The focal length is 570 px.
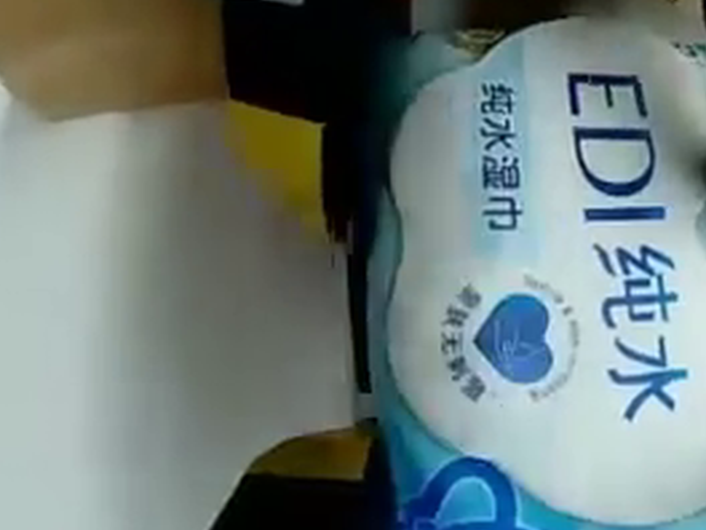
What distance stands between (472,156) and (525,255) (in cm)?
2.2

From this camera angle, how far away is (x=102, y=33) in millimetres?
154

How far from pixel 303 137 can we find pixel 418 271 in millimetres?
32

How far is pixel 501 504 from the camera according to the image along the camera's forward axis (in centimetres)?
9.7

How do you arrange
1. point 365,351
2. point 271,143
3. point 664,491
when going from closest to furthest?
point 664,491 → point 271,143 → point 365,351

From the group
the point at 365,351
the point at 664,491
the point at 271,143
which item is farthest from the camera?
the point at 365,351

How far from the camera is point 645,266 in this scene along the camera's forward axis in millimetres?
95

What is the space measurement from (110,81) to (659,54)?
0.174 m

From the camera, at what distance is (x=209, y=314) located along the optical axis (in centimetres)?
17.7

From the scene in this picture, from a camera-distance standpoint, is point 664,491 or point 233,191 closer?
point 664,491

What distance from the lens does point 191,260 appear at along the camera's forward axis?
0.595ft

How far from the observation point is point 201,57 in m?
0.169

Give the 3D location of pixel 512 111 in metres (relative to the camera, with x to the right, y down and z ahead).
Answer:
(0.031, -0.031, 0.107)

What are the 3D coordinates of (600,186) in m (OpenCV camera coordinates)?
(0.047, -0.015, 0.100)

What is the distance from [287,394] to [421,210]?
8.6cm

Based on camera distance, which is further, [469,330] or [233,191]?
[233,191]

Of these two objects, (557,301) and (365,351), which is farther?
(365,351)

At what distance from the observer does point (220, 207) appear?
0.602 ft

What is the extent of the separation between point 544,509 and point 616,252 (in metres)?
0.051

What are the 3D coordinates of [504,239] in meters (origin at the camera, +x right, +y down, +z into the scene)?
(0.028, -0.005, 0.101)

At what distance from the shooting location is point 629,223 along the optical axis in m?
0.098

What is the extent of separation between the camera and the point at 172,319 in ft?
0.585

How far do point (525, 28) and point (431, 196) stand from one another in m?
0.045
